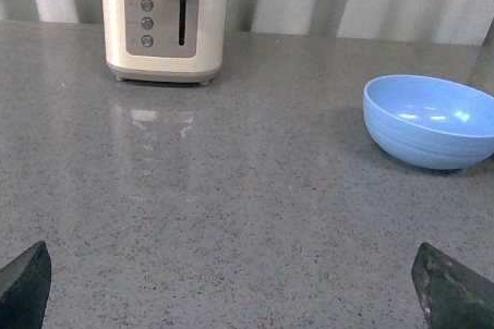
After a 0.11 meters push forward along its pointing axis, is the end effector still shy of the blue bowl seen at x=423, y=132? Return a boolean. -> true
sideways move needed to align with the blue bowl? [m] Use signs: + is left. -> -0.188
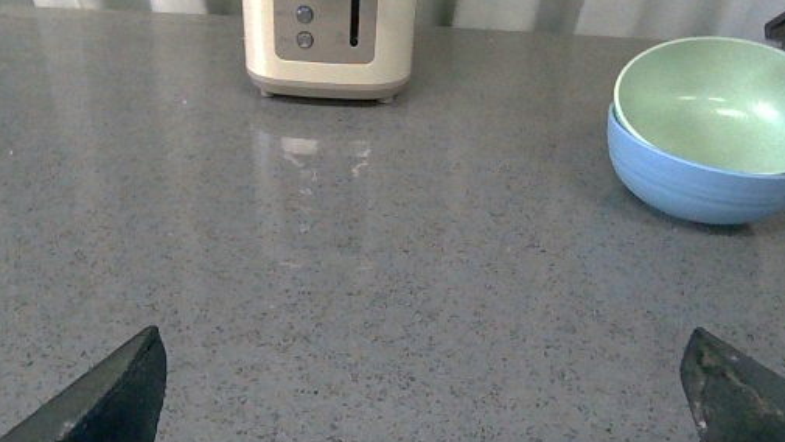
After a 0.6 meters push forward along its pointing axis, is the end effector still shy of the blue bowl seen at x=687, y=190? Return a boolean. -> false
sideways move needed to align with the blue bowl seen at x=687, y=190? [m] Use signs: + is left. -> -0.191
